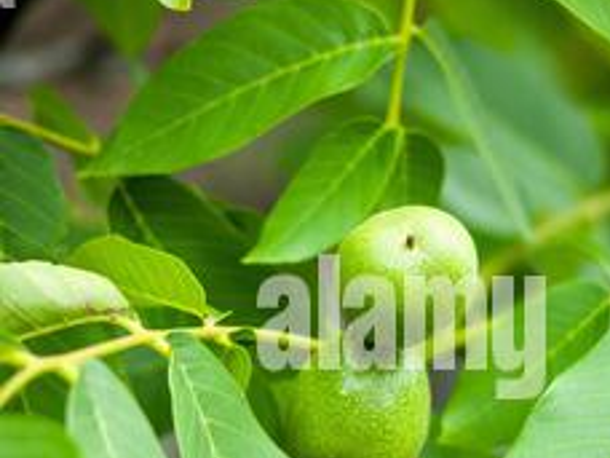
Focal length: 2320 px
pixel <589, 384> distance from lens: 62.9 cm.
pixel <94, 295> z distance from camera: 59.9 cm.
distance camera to the shaded leaf at <244, 81>: 68.3 cm.
the green walnut at <357, 424> z distance from camera: 61.9 cm.
pixel <1, 178> depth from viewpoint: 67.7 cm.
